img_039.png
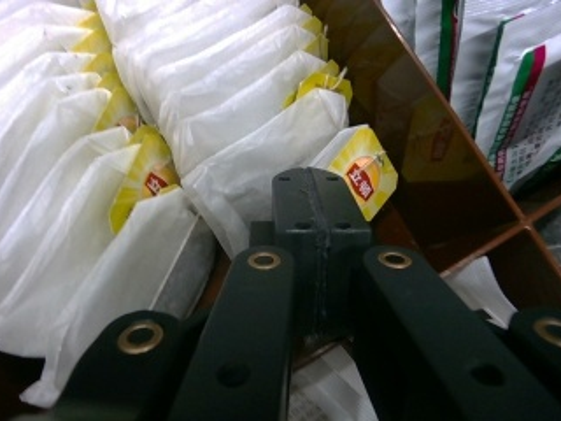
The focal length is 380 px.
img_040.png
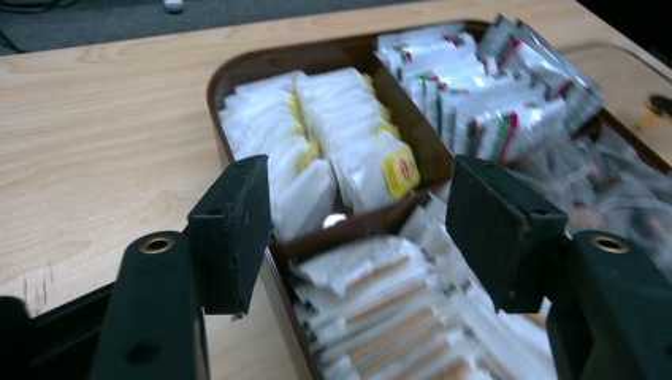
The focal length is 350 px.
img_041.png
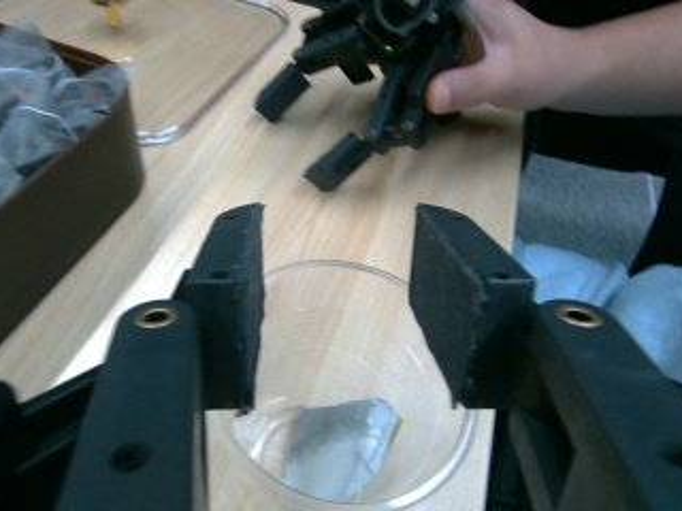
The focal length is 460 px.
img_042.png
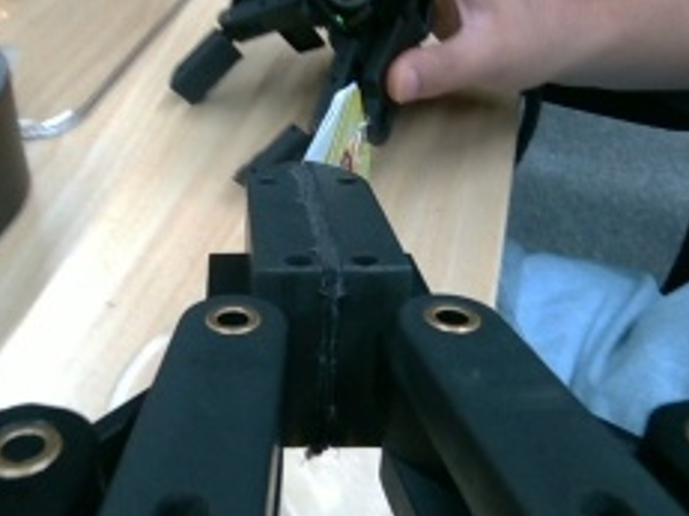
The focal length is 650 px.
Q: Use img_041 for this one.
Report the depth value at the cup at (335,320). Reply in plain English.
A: I'd estimate 24.0cm.
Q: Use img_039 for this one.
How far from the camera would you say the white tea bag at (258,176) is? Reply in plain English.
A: Roughly 10.5cm from the viewpoint.
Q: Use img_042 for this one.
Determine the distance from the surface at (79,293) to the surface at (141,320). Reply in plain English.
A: About 3.0cm apart.
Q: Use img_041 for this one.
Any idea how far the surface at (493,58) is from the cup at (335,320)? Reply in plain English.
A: 17.7cm or so.
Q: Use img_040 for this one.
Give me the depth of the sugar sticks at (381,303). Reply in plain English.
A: Approximately 15.5cm.
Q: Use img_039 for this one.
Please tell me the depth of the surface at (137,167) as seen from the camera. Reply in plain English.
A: Looks like 10.2cm.
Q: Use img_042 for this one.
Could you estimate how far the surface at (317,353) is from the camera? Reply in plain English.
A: I'd say 9.1cm.
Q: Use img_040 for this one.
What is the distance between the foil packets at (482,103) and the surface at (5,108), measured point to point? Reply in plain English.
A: approx 33.4cm
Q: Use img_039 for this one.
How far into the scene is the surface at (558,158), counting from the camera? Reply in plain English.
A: Somewhere near 10.7cm.
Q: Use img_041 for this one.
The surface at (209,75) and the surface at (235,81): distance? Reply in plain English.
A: 2.2cm or so.
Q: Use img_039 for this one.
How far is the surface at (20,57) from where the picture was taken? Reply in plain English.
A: I'd say 9.7cm.
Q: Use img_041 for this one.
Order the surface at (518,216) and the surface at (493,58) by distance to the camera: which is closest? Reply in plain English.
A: The surface at (493,58), by the look of it.
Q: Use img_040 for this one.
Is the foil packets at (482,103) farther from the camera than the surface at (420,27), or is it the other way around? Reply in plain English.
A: The surface at (420,27) is more distant.
